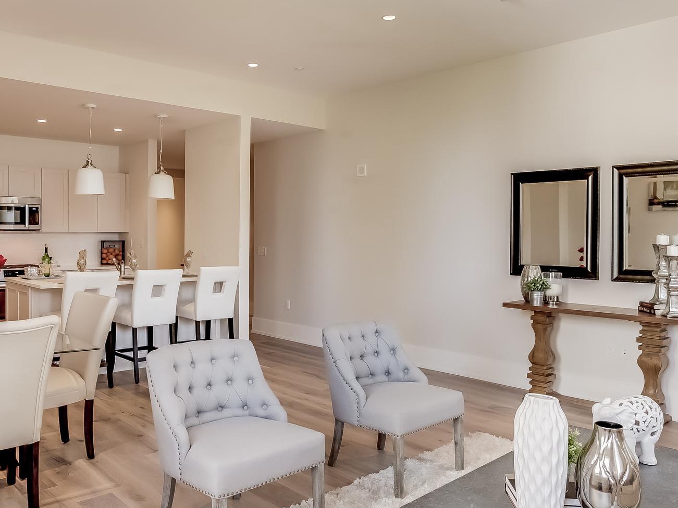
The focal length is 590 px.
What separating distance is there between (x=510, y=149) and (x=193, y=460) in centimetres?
404

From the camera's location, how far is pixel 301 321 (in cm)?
717

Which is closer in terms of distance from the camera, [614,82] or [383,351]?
[383,351]

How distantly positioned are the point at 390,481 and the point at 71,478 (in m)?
1.70

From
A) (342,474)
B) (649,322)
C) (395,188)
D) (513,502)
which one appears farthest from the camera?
(395,188)

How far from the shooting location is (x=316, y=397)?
15.6ft

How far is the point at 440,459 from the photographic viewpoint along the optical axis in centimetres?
349

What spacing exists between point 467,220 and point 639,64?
1.82 meters

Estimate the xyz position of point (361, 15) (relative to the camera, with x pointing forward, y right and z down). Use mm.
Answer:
(4203, 152, -1706)

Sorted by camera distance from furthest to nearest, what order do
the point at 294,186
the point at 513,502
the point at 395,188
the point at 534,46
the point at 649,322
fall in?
the point at 294,186, the point at 395,188, the point at 534,46, the point at 649,322, the point at 513,502

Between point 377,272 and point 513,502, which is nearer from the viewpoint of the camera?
point 513,502

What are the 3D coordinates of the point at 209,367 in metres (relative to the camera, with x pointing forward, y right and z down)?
(2.69, -0.60, 0.52)

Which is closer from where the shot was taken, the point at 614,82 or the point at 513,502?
the point at 513,502

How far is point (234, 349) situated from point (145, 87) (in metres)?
3.40

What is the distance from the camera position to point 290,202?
23.9ft

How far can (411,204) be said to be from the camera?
598cm

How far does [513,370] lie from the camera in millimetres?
5326

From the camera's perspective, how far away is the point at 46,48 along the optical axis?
4.57 metres

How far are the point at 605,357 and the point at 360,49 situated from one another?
10.4 ft

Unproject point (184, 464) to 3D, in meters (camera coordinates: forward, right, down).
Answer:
(2.30, -0.61, 0.84)

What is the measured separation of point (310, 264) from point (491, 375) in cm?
252

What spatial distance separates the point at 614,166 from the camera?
15.4ft

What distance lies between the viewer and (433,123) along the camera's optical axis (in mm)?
5813
